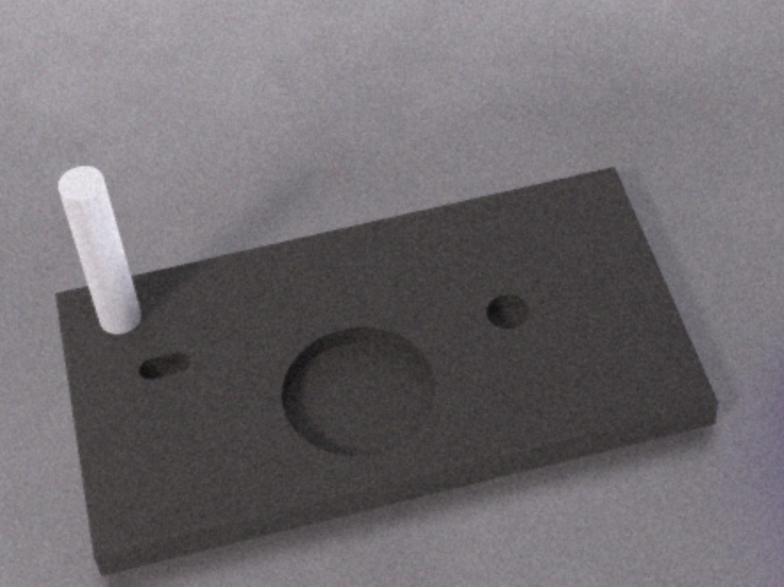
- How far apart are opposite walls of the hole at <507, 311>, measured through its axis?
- 0.4 inches
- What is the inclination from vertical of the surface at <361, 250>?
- 90°
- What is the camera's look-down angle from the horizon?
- 52°
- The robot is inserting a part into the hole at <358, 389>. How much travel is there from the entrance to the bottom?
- 0.2 inches
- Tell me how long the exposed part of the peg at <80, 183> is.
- 1.8 inches
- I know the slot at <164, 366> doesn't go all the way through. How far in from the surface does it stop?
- 0.2 inches
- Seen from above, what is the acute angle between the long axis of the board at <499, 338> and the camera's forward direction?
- 81°
